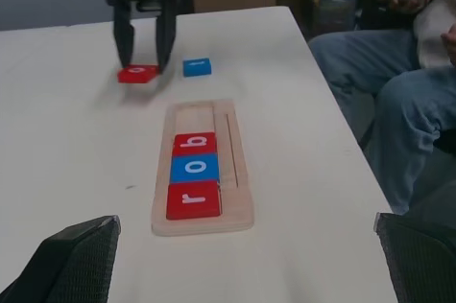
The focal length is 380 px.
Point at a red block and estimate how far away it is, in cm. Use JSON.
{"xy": [196, 199], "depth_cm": 23.5}
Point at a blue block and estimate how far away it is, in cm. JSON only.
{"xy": [188, 169], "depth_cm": 26.3}
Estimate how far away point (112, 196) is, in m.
0.26
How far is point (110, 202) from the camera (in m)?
0.25
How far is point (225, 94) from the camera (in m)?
0.38
